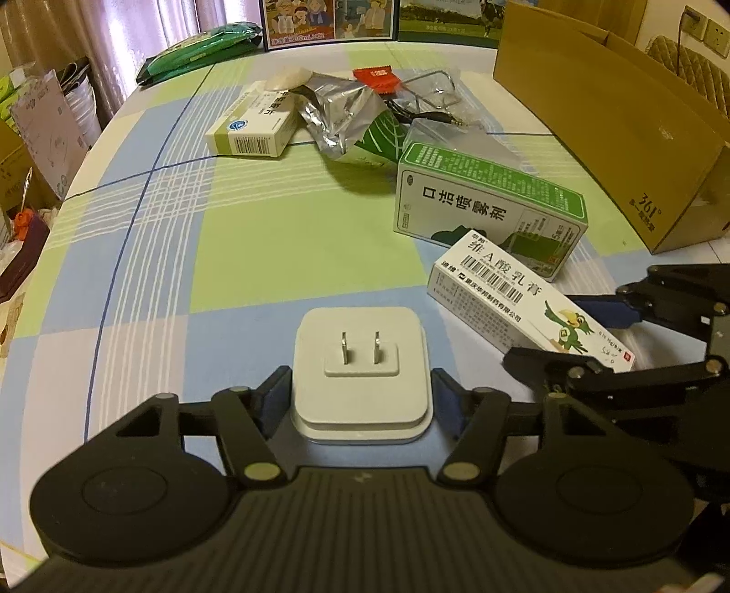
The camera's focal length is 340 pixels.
Along the image's vertical axis, the brown cardboard box near (629, 149) is displaced from the white plug adapter in this direction: up.
The brown cardboard box near (629, 149), when compared with the green packet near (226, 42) in the photo, sits on the right.
From the camera's view, relative to the brown cardboard box near (629, 149), the white plug adapter is on the left.
toward the brown cardboard box near (629, 149), the camera-relative depth direction for the white plug adapter: farther
Against the green packet, in depth from the camera, the brown cardboard box near (629, 149) is closer.
Along the image's vertical axis, the green packet is displaced from the brown cardboard box near (629, 149) in this direction: up.
